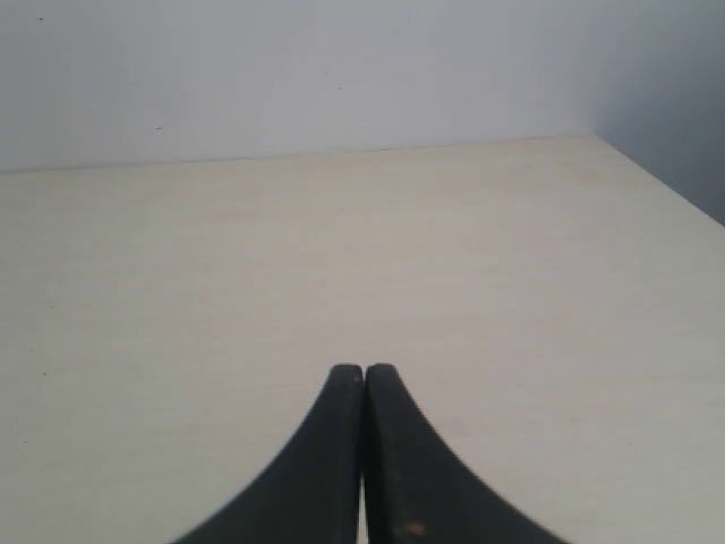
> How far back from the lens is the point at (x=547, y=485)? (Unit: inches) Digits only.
12.0
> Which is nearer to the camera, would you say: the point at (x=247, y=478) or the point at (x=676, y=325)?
point at (x=247, y=478)
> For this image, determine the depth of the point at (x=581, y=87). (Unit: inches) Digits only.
26.9
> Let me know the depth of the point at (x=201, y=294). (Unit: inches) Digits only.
17.6
